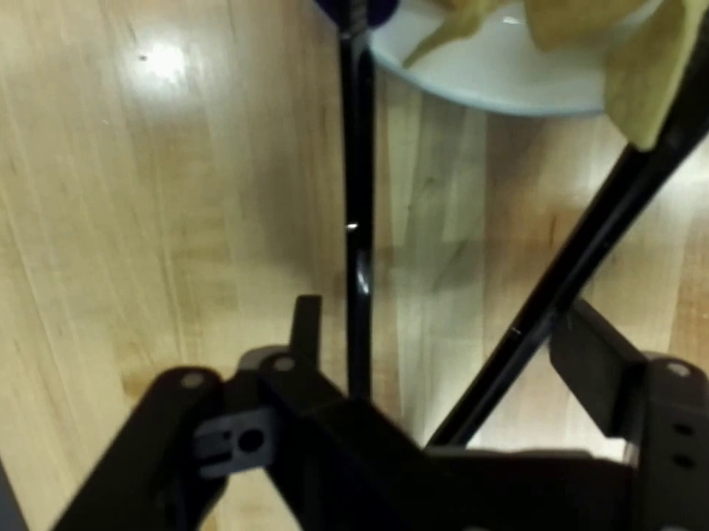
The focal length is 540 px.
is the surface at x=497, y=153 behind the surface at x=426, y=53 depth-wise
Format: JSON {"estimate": true}
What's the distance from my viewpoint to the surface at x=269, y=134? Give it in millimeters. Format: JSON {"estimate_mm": 154}
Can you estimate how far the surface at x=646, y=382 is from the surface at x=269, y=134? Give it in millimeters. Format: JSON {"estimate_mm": 112}
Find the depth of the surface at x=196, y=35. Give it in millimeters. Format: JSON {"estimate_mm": 146}
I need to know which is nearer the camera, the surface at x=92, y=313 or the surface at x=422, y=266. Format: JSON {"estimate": "surface at x=422, y=266"}
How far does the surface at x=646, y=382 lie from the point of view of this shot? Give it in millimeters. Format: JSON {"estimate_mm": 115}
